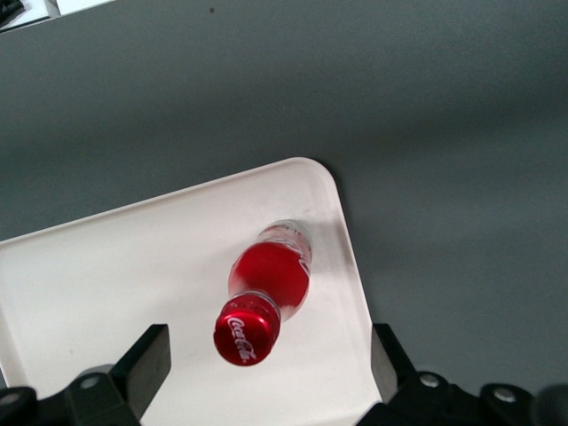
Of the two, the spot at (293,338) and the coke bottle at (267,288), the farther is the spot at (293,338).
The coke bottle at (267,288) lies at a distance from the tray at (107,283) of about 22.8 cm.
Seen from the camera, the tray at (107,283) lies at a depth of 33.6 cm.
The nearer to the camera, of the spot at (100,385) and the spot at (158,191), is the spot at (100,385).
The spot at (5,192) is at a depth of 33.3 cm.
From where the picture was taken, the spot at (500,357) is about 32.3 cm away.
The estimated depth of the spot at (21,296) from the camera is 34.3 cm.
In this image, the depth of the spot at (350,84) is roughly 30.6 cm.
